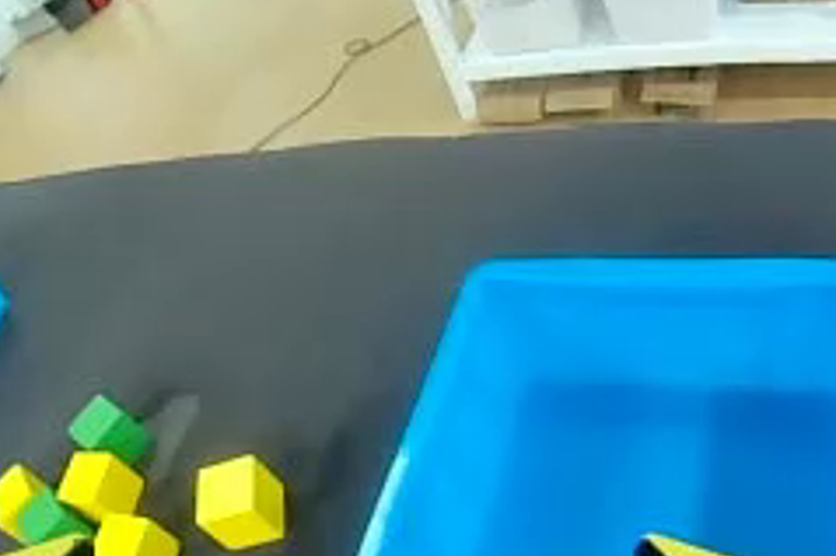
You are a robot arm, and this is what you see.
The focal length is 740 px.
Which direction, right or left from the camera's perspective, does the yellow cube at (239, 498) travel if someone pushes it directly toward the green cube at (106, 428)?
left

To fix the centring error on the green cube at (106, 428), should the camera be rotated right or left?
left

If this photo were rotated 90 degrees counterclockwise, would the yellow cube at (239, 498) end up nearer the bottom or top?
bottom

